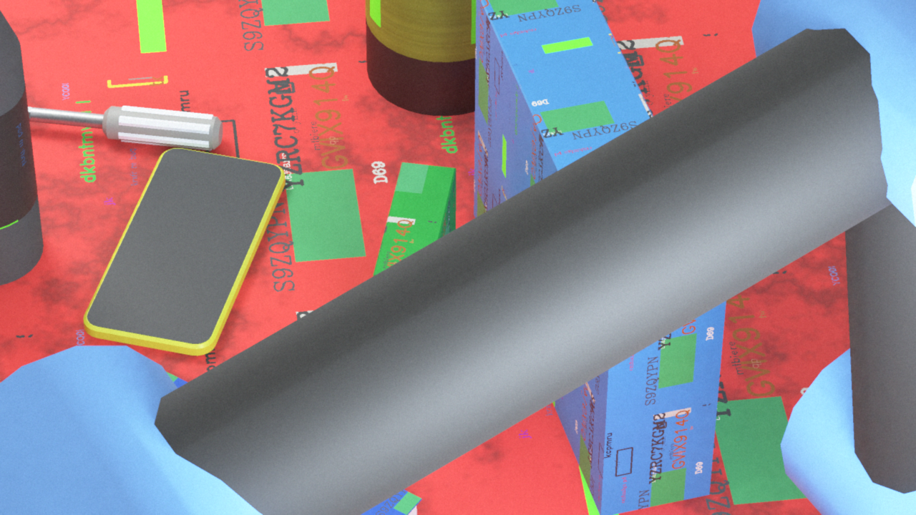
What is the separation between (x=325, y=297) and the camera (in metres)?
1.728

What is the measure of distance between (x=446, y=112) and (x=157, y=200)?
6.99 inches

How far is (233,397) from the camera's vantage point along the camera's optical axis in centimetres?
111.2

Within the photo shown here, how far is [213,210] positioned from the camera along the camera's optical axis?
1.765 metres

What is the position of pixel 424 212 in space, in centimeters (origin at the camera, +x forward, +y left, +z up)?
(167.3, 1.7, 2.3)

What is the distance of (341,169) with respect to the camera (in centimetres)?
180.3

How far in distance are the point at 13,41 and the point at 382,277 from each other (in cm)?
56.5

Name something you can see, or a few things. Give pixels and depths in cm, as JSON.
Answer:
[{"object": "screwdriver", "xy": [142, 125], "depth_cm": 180.3}]

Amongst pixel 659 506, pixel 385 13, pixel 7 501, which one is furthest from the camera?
pixel 385 13

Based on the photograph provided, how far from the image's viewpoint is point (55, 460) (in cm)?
109.8

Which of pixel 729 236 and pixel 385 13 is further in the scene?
pixel 385 13

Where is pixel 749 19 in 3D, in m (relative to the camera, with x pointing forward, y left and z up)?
(1.900, -0.171, 0.140)

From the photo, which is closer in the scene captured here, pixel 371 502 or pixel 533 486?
pixel 371 502

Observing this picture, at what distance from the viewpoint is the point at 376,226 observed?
1.769 meters

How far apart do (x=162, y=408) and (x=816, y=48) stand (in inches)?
10.45

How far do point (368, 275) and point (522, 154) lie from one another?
148 mm

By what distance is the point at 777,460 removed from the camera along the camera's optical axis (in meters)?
1.643

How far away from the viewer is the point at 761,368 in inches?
66.59
